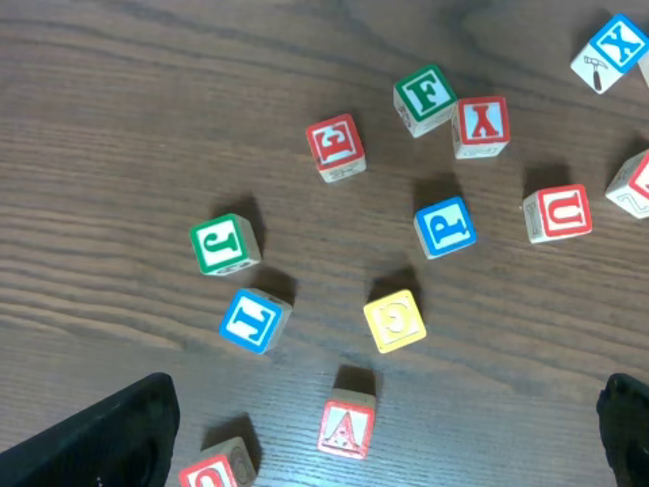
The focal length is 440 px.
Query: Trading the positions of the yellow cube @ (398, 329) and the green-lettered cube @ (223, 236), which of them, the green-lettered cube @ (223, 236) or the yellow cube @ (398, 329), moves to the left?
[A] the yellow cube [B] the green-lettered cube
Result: A
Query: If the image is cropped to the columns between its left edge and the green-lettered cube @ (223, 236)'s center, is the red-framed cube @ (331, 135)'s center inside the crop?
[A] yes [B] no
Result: B
